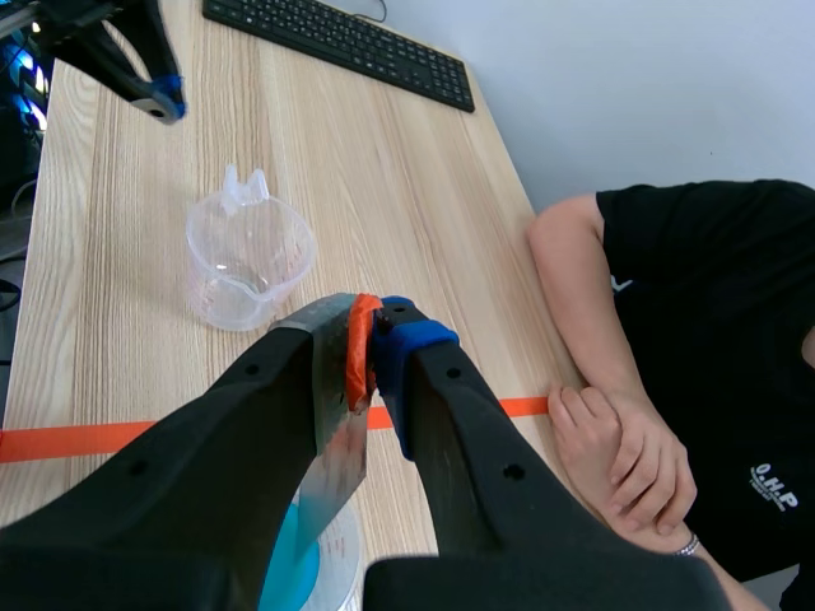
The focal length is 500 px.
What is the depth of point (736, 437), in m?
0.56
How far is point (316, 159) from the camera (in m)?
0.57
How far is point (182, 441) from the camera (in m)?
0.07
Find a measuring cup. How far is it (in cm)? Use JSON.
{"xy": [252, 247], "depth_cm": 43.9}
